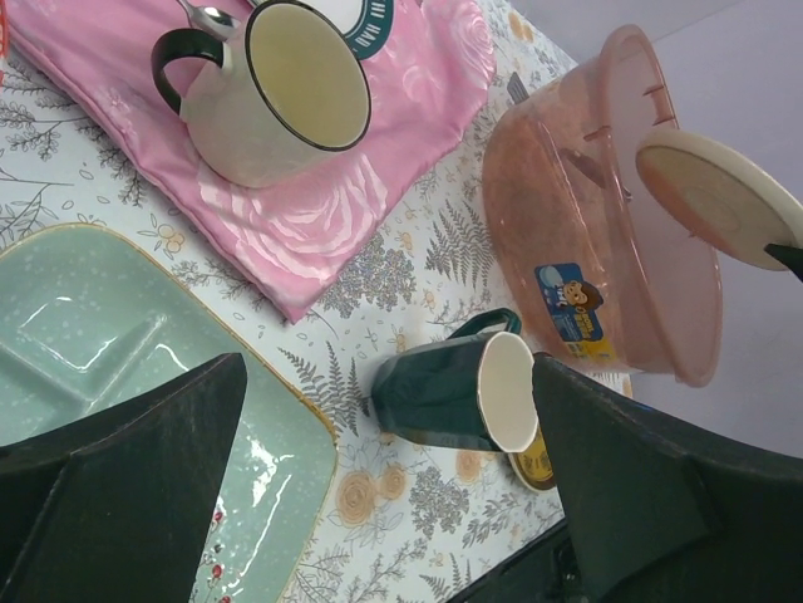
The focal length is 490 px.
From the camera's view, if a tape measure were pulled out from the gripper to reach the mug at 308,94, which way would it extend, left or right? left
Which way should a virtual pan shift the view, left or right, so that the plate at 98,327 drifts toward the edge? right
